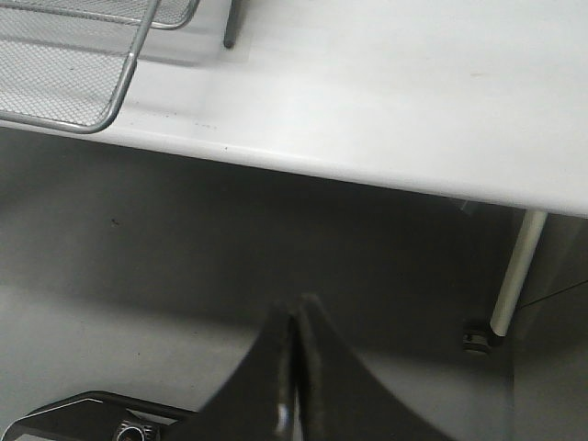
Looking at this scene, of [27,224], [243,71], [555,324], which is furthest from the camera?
[27,224]

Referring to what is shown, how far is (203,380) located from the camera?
1.011m

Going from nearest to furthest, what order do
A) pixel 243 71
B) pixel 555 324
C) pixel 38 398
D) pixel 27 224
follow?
pixel 243 71
pixel 555 324
pixel 38 398
pixel 27 224

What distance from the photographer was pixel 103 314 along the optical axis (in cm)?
107.0

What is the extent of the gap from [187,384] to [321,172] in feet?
2.553

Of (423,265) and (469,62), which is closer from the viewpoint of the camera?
(469,62)

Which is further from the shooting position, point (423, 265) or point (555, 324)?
point (423, 265)

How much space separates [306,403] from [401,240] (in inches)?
41.79

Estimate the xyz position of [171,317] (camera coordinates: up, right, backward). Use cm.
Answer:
(-25.2, -28.1, -106.6)

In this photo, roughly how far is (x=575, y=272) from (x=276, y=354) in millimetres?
795

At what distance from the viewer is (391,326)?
3.407ft

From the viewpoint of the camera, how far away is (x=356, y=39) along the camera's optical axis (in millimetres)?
455

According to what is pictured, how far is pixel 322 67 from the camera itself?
1.448 feet

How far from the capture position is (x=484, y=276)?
1.075 meters

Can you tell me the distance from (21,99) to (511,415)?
1022mm

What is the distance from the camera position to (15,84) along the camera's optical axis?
16.96 inches

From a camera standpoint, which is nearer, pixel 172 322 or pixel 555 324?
pixel 555 324

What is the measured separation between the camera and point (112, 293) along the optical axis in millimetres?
1090

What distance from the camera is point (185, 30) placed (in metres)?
0.457

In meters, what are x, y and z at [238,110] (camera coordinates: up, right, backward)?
(0.092, -0.049, -0.422)

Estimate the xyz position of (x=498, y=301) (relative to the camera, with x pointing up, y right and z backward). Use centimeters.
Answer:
(-18.3, 41.4, -90.9)

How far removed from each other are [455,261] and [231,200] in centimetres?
57.3

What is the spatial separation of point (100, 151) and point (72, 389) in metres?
0.593
